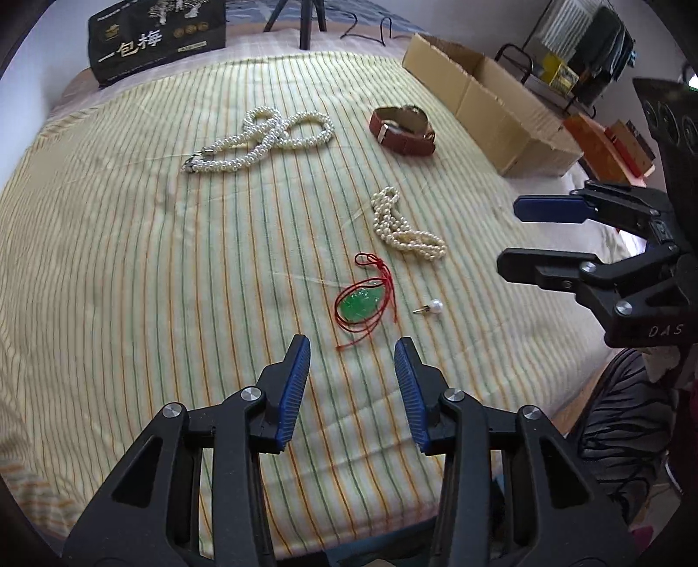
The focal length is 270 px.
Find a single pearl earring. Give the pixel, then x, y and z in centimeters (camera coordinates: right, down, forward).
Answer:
[434, 306], at (5.2, 1.9, 16.0)

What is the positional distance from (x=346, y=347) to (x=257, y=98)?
24.6 centimetres

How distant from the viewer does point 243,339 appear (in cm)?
13.3

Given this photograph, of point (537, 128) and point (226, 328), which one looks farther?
point (537, 128)

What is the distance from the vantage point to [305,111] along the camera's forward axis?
0.215 m

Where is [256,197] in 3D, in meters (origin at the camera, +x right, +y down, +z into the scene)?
(-0.063, -0.052, 0.168)

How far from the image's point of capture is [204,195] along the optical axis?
0.160 metres

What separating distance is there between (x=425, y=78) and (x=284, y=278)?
0.332 metres

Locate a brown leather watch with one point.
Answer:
(403,128)

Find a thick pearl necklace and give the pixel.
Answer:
[261,139]

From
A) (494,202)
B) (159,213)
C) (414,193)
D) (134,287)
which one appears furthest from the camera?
(494,202)

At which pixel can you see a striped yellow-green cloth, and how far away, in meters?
[131, 244], 0.134 meters

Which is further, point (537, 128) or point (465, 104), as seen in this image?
point (537, 128)

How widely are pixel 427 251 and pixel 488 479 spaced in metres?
0.149

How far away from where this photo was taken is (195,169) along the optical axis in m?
0.163

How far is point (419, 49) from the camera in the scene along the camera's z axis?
0.262m

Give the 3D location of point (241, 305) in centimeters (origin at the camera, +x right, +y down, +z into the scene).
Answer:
(-6.0, 1.7, 14.0)

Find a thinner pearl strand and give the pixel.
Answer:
(405, 227)

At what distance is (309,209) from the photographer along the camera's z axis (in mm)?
173

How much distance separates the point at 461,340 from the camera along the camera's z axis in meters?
0.157

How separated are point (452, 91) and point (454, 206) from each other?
17.8cm

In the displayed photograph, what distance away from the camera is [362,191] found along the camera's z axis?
18.7cm
